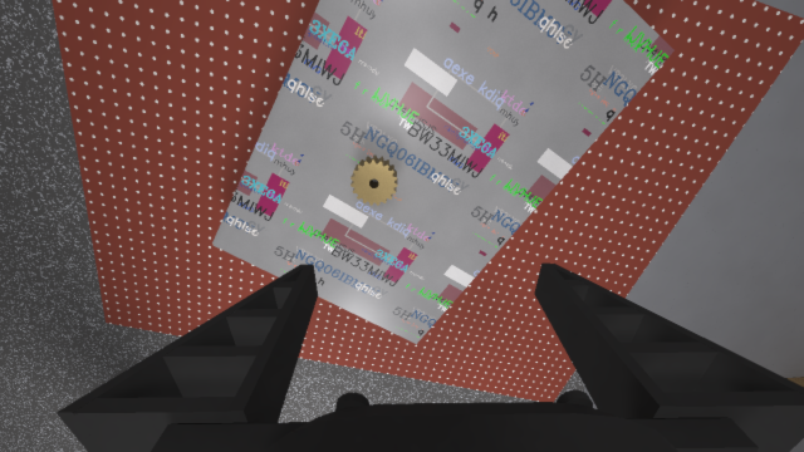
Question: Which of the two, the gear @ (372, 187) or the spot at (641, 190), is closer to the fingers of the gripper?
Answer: The gear @ (372, 187).

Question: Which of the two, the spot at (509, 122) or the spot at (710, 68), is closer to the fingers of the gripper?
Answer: The spot at (509, 122).

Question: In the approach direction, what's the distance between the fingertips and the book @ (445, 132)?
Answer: 9.9 cm.

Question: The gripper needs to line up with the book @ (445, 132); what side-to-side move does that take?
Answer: Right by 1.8 cm.

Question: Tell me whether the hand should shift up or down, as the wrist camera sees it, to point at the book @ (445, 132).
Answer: Up.

